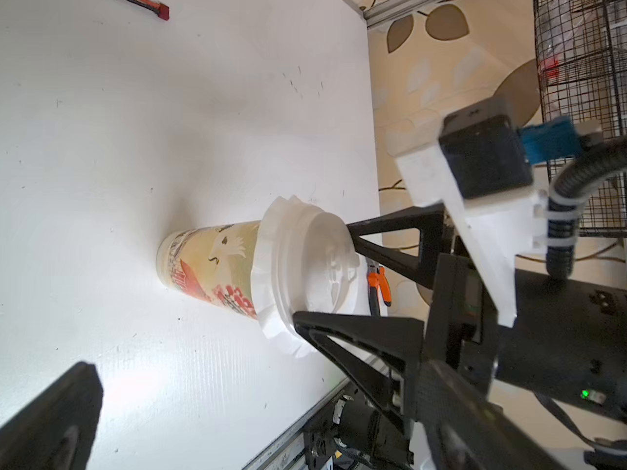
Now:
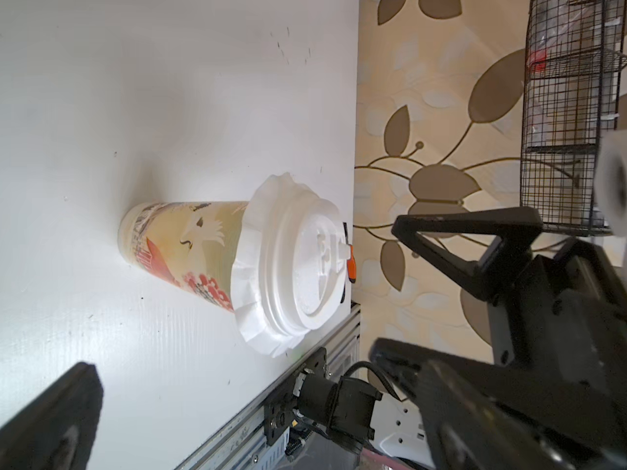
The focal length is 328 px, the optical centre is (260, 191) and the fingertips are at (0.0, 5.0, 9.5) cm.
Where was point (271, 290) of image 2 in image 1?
[284, 292]
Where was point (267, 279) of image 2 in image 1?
[280, 282]
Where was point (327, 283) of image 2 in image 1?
[340, 290]
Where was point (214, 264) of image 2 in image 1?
[238, 275]
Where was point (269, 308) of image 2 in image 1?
[286, 309]
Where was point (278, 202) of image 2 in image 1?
[286, 216]
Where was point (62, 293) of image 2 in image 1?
[110, 313]
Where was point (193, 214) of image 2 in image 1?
[219, 235]
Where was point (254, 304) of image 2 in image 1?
[273, 306]
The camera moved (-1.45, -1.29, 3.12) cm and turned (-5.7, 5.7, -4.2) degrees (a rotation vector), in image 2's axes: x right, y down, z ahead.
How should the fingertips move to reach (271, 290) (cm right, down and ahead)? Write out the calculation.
In image 1: (284, 292)
Lens distortion: small
Corrected for the turn = (284, 292) rotated by (5.7, -5.7, 4.2) degrees = (245, 257)
Shift in y = 257 − 290 = -33 px
Pixels from centre = 257 − 191 = 66 px
Depth = (focal length × move down − pixels from centre × move ahead) / shift = (328 × (-1.29) − 66 × 3.12) / (-33) = (-423.12 − 205.92) / (-33) = -629.04 / (-33) = 19.1 cm
Right of the camera ≈ 0.6 cm
Down from the camera ≈ 5.4 cm
From the fingertips = (right, down, depth) − fingertips = (0.6, 5.4, 19.1) − (0.0, 5.0, 9.5) = (0.6, 0.4, 9.6) cm
Between the fingers? no
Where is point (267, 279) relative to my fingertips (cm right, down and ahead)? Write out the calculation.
In image 1: (280, 282)
Lens distortion: small
Corrected for the turn = (280, 282) rotated by (5.7, -5.7, 4.2) degrees = (242, 248)
Shift in y = 248 − 279 = -31 px
Pixels from centre = 248 − 191 = 57 px
Depth = (focal length × move down − pixels from centre × move ahead) / shift = (328 × (-1.29) − 57 × 3.12) / (-31) = (-423.12 − 177.84) / (-31) = -600.96 / (-31) = 19.4 cm
Right of the camera ≈ 0.4 cm
Down from the camera ≈ 4.9 cm
From the fingertips = (right, down, depth) − fingertips = (0.4, 4.9, 19.4) − (0.0, 5.0, 9.5) = (0.4, -0.1, 9.9) cm
Between the fingers? no
